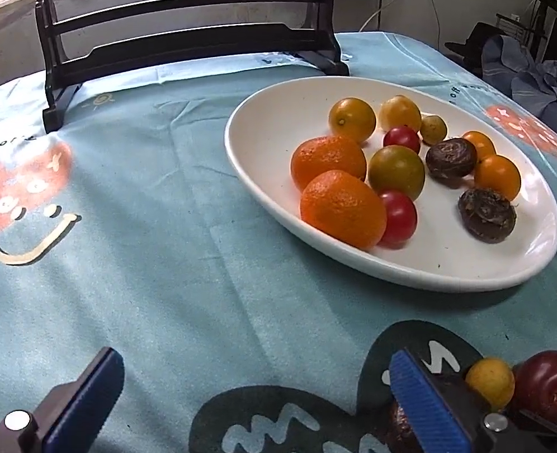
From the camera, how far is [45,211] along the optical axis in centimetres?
20.7

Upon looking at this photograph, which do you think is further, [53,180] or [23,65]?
[23,65]

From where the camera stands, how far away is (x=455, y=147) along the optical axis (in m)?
0.236

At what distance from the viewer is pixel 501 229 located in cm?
19.2

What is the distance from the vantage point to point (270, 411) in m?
0.130

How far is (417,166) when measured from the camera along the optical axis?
200mm

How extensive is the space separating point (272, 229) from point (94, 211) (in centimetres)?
12.0

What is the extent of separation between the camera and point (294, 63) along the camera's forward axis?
1.494 feet

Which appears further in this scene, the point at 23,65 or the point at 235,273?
the point at 23,65

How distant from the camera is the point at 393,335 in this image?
6.19 inches

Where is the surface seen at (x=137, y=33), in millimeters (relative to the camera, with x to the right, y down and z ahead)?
(-393, -571, 825)

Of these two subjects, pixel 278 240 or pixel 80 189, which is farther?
pixel 80 189

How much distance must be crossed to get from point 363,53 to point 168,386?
0.553 m

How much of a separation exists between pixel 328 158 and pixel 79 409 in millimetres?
169

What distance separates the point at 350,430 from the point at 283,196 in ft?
0.464

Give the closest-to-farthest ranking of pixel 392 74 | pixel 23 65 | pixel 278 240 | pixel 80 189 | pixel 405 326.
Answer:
pixel 405 326 < pixel 278 240 < pixel 80 189 < pixel 392 74 < pixel 23 65

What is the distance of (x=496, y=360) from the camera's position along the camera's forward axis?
128 mm

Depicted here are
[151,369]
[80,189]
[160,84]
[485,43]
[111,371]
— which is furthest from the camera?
[485,43]

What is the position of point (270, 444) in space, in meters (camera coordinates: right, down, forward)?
(-0.002, 0.088, 0.120)

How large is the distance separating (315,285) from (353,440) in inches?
3.23

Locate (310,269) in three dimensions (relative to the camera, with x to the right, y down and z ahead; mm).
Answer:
(18, 23, 185)

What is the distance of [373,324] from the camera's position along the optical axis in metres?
0.162

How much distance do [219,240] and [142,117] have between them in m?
0.182
